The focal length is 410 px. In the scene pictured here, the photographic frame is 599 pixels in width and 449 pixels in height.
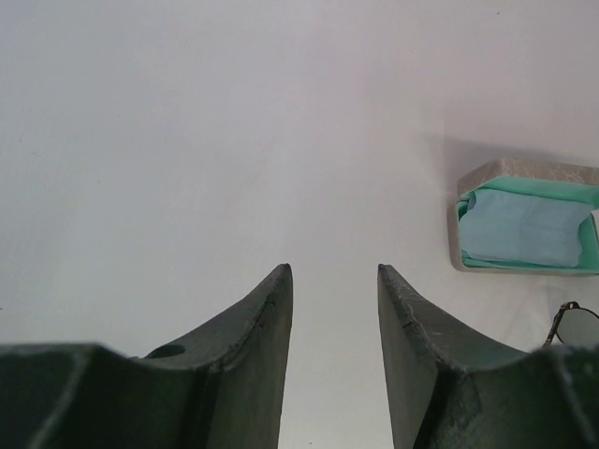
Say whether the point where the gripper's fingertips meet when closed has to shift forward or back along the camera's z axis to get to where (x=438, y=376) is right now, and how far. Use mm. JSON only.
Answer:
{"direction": "back", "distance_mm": 94}

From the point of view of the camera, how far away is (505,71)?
16.86 inches

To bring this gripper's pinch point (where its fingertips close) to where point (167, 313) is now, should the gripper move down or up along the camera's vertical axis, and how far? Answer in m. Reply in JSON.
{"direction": "down", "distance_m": 0.046}

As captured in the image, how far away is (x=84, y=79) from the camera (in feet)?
1.119

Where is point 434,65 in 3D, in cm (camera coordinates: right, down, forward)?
(14.2, -16.7, 41.2)

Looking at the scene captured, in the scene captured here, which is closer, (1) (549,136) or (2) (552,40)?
(1) (549,136)

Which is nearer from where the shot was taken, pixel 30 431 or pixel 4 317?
pixel 30 431

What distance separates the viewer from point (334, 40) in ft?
1.304

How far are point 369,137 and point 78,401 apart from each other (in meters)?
0.362

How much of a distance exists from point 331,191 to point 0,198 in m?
0.243

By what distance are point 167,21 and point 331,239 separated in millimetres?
243

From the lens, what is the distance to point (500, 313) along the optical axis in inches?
13.67

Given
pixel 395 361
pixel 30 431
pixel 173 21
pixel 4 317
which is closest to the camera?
pixel 30 431

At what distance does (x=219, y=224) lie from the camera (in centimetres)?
32.7

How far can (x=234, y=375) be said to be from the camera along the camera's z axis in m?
0.066

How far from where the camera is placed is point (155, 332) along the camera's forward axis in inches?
11.71

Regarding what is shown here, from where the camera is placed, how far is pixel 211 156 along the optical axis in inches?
13.45

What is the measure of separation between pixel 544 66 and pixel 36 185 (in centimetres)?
51.6

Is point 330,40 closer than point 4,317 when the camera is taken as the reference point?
No

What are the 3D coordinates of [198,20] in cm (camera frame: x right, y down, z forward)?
(-9.0, -18.5, 37.6)

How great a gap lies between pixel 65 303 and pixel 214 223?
0.114 metres

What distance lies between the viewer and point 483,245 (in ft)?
1.177

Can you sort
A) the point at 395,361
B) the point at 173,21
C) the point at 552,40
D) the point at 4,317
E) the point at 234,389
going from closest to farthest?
the point at 234,389
the point at 395,361
the point at 4,317
the point at 173,21
the point at 552,40

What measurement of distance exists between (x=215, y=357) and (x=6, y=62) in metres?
0.369

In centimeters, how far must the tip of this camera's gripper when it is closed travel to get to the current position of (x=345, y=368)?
19.0

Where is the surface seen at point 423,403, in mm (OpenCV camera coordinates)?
(21, 30, 66)

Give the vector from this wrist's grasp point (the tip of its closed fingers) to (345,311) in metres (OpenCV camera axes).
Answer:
(0.025, 0.052, 0.176)
